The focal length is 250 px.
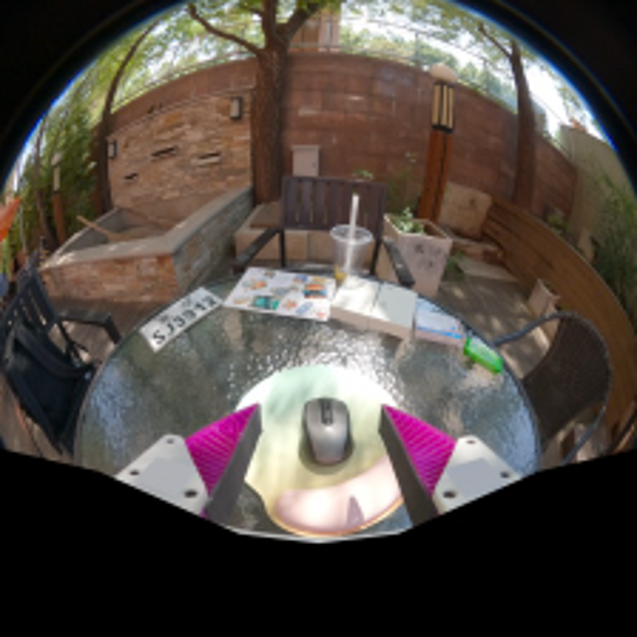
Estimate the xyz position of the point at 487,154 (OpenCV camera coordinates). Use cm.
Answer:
(242.5, -233.8, 229.9)

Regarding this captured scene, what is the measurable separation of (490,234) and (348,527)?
3800 millimetres

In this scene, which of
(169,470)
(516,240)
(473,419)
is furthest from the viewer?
(516,240)

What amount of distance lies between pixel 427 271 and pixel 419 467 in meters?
1.82

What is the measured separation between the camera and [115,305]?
1.59 metres

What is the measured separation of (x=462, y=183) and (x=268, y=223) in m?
2.72

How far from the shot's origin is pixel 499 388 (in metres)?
0.34

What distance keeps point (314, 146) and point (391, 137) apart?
3.275 ft

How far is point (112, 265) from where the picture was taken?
1411 millimetres

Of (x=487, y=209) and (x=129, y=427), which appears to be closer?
(x=129, y=427)

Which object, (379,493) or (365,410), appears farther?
(365,410)

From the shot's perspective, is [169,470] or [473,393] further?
[473,393]

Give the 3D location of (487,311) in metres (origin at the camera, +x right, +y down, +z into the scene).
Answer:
(1.458, -0.055, 1.790)

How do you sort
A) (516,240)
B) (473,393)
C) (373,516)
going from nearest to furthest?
(373,516), (473,393), (516,240)

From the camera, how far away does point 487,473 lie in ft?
0.21

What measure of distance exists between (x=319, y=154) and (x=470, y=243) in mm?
2181

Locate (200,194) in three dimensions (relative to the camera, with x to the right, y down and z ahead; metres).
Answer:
(-1.589, -1.648, 2.765)

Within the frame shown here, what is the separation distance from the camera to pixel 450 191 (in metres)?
2.66

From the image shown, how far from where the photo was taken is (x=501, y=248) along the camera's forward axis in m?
2.54

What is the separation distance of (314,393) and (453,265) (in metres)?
2.57

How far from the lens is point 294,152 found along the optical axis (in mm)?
2553

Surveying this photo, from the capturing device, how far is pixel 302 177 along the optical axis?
100.9 centimetres

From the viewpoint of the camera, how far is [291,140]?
2555 millimetres
